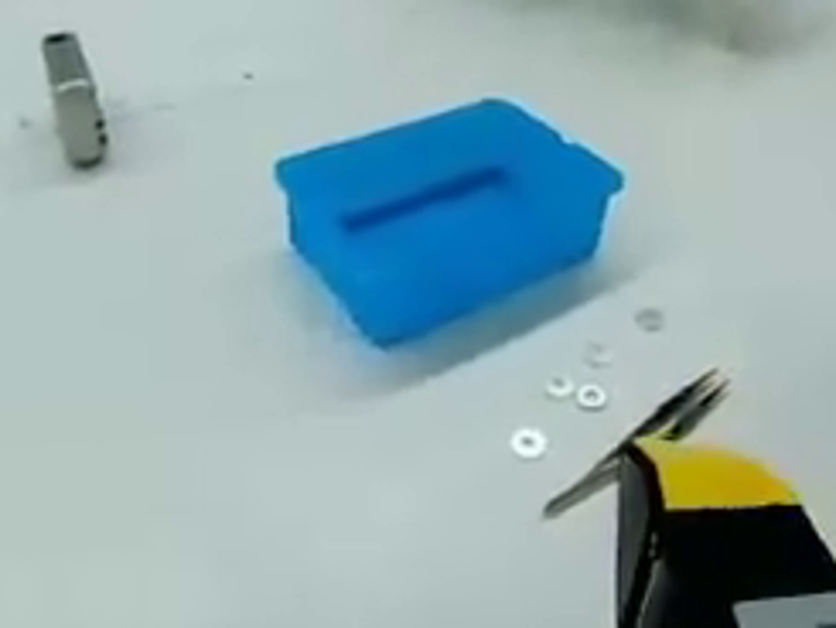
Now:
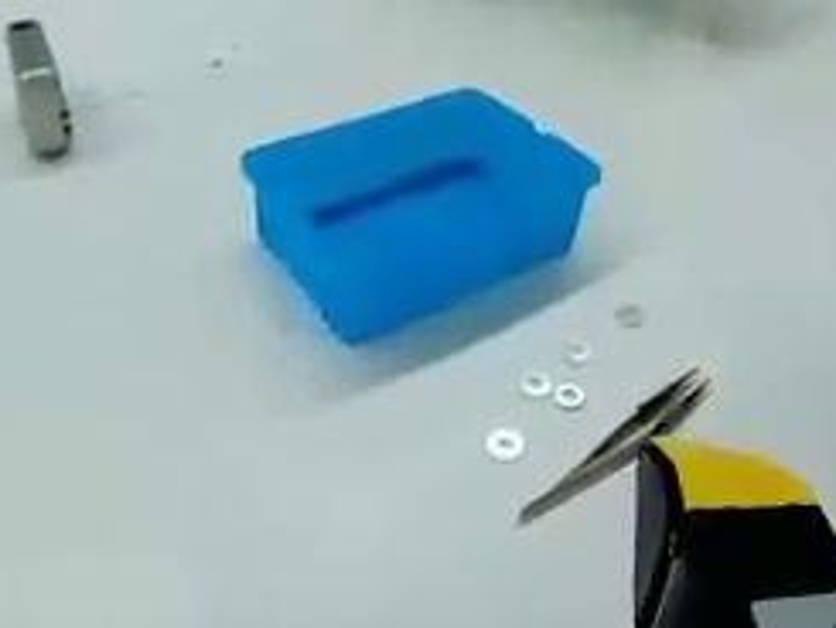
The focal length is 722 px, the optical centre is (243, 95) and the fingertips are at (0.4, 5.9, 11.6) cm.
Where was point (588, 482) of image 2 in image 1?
[604, 481]
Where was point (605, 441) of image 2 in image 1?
[625, 441]
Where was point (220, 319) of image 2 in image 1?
[247, 328]
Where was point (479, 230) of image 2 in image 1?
[505, 236]
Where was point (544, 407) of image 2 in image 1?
[566, 408]
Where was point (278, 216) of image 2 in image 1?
[310, 224]
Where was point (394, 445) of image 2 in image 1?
[420, 444]
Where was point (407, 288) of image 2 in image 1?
[436, 293]
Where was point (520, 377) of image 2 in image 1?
[544, 378]
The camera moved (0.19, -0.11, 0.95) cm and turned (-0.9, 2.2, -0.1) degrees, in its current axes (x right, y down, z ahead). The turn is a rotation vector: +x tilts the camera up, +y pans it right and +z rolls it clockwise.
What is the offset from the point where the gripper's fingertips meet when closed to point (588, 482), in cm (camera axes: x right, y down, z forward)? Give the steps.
Match in image 1: (604, 481)
Lens distortion: too large to triangulate
Estimated depth ≈ 24.3 cm
Right of the camera ≈ 14.3 cm
Down from the camera ≈ 16.0 cm
Offset = (right, down, depth) - fingertips = (14.3, 16.0, 24.3) - (0.4, 5.9, 11.6) = (13.9, 10.1, 12.7) cm
Between the fingers? no
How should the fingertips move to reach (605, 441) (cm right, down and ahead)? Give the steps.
Match in image 1: (625, 441)
Lens distortion: too large to triangulate
Estimated depth ≈ 26.0 cm
Right of the camera ≈ 15.8 cm
Down from the camera ≈ 15.1 cm
Offset = (right, down, depth) - fingertips = (15.8, 15.1, 26.0) - (0.4, 5.9, 11.6) = (15.4, 9.2, 14.4) cm
Between the fingers? no
